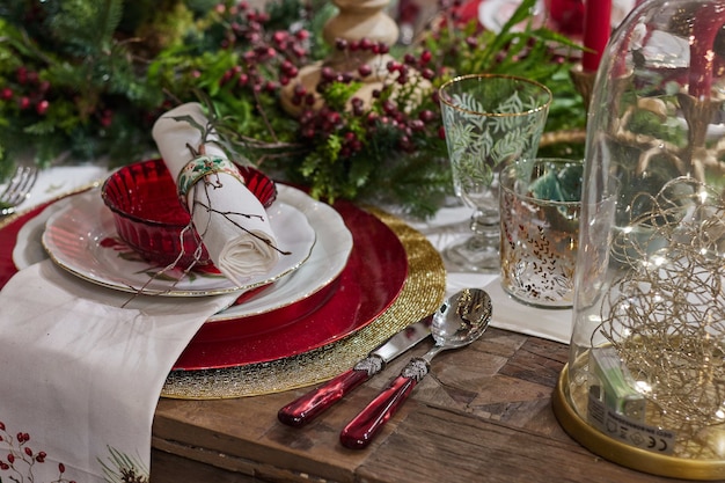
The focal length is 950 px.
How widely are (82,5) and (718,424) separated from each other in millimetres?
981

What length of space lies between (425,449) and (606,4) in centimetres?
59

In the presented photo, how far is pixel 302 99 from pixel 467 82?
10.3 inches

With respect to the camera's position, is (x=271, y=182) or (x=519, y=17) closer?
(x=271, y=182)

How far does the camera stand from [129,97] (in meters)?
1.28

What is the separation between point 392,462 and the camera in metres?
0.67

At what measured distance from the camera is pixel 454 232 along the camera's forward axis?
107 centimetres

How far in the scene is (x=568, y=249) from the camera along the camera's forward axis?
0.88 meters

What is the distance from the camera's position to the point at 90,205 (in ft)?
3.24

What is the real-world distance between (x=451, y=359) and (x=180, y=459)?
237 mm

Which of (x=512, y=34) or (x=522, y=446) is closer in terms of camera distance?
(x=522, y=446)

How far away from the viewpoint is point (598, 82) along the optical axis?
736 millimetres

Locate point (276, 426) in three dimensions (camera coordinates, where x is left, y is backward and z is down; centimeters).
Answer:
(6, -72, 14)

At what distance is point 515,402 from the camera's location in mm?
746

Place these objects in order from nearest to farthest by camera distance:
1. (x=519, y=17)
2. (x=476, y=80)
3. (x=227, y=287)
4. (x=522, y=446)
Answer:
(x=522, y=446), (x=227, y=287), (x=476, y=80), (x=519, y=17)

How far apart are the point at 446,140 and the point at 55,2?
676 mm

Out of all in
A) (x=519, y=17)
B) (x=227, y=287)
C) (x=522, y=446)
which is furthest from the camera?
(x=519, y=17)

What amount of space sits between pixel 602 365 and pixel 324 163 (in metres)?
0.47

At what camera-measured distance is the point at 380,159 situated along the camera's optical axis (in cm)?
112

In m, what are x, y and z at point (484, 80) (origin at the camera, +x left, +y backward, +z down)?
(-0.13, -1.03, -0.17)

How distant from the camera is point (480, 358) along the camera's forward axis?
0.81 m

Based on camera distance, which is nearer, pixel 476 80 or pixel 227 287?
pixel 227 287

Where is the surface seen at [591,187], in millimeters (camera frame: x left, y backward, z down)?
(-184, -763, -44)
